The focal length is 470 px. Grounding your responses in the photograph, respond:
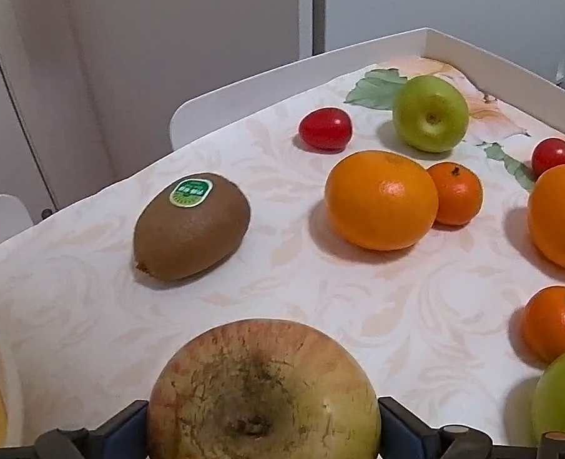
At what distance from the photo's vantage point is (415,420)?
113 mm

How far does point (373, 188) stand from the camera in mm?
207

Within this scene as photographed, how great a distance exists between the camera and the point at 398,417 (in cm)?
11.6

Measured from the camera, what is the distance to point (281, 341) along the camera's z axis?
0.12m

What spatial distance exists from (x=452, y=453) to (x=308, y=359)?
4.8 centimetres

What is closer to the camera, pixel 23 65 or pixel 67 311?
pixel 67 311

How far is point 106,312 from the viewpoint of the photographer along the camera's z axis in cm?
19.8

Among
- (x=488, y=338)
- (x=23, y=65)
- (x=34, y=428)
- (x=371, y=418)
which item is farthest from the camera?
(x=23, y=65)

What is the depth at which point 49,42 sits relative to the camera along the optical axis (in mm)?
886

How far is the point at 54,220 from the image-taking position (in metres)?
0.24

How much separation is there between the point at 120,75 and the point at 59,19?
0.26 meters

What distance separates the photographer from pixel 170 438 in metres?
0.11

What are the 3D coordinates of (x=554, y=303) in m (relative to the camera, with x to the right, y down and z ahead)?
(0.114, 0.027, 0.170)

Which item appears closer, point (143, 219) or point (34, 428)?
point (34, 428)

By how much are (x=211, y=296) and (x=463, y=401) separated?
0.385 ft

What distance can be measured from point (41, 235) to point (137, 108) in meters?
0.66

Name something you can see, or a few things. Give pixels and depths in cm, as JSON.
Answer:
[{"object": "large yellow-red apple", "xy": [265, 429], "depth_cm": 10.9}, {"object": "kiwi", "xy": [193, 227], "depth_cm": 20.2}]

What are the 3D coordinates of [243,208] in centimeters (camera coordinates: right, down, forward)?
(-1.8, -1.0, 21.9)
